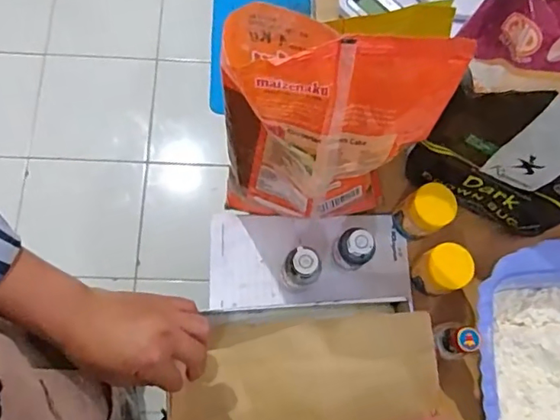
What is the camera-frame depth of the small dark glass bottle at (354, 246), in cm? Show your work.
Opposite edges: (333, 249), (375, 249)
Real span across the view ≈ 4.1 cm
Span in the image = 375 − 333 = 42 px
Focal length ≈ 530 px
Depth = focal length × real span / span in the image = 530 × 4.1 / 42 = 51.7 cm
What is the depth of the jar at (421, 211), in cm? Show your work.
Opposite edges: (396, 229), (454, 194)
Real span across the view ≈ 7.0 cm
Span in the image = √((454 − 396)² + (229 − 194)²) = 68 px
Depth = focal length × real span / span in the image = 530 × 7.0 / 68 = 54.6 cm
